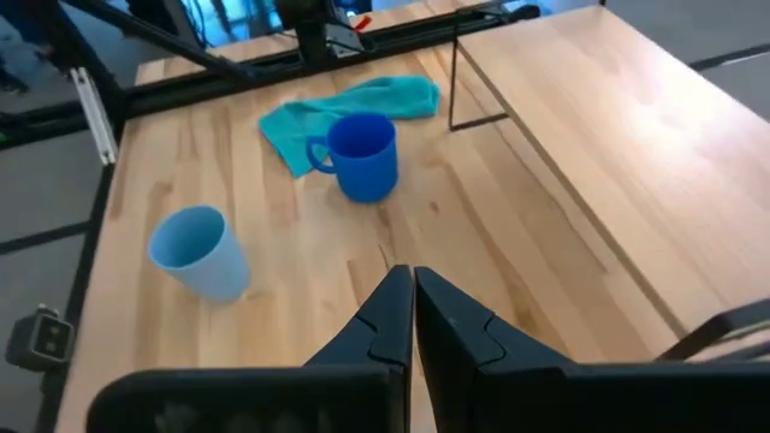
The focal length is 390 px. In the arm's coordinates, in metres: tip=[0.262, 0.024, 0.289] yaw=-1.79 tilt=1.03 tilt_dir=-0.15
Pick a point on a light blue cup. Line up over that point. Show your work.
Light blue cup: pixel (177, 244)
Where the gripper would land: below the picture
Gap right in the picture ≈ -0.259 m
Gap up in the picture ≈ 0.180 m
Picture right, in the arm's axes = (cos(yaw), sin(yaw)) = (cos(-1.79), sin(-1.79)) = (-0.217, -0.976)
Picture up, in the arm's axes = (-sin(yaw), cos(yaw)) = (0.976, -0.217)
Move = gap right × picture right + gap up × picture up = -0.259 × (-0.217, -0.976) + 0.180 × (0.976, -0.217) = (0.232, 0.214) m
Target = tip + move = (0.262, 0.024) + (0.232, 0.214) = (0.494, 0.238) m
Distance to move = √(0.232² + 0.214²) = 0.316 m
Lined up to begin with (within 0.02 m)? 0.316 ≥ 0.02, so no
